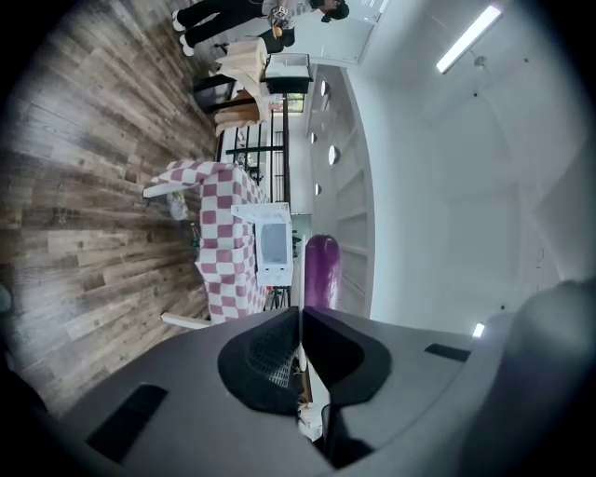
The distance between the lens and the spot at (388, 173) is 1789 mm.
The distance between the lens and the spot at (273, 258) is 960 mm.
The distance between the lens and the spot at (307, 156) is 6759 mm.
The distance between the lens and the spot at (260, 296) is 1008 mm.
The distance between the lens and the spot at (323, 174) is 6441 mm.
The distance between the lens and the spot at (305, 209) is 7090 mm.
